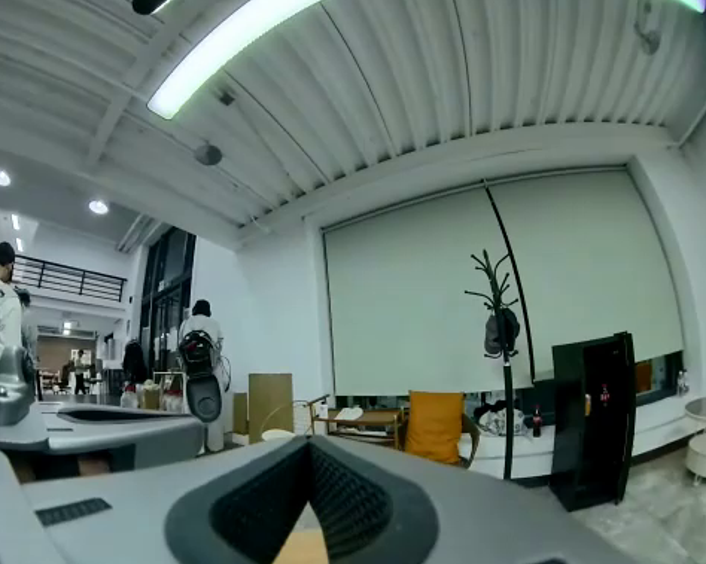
1. Distance of pixel 466,149 from camera < 0.9 meters? Format: JSON
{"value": false}
2. what is distance of pixel 469,286 to the camera
Report lengths in m. Format: JSON
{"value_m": 1.89}
3. need distance pixel 396,357 to pixel 237,246
Report lengths in m. Format: JSON
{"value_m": 2.43}
